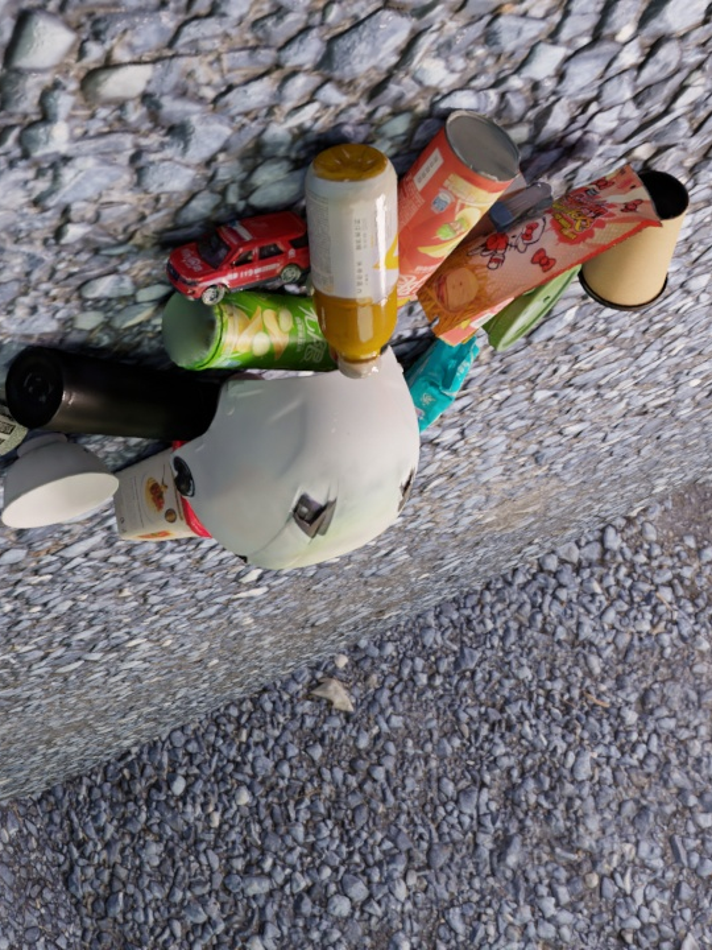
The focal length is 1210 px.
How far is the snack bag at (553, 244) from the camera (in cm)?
103.2
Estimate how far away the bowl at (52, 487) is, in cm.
118.7
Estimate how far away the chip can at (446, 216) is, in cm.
97.8
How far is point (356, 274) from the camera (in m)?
0.900
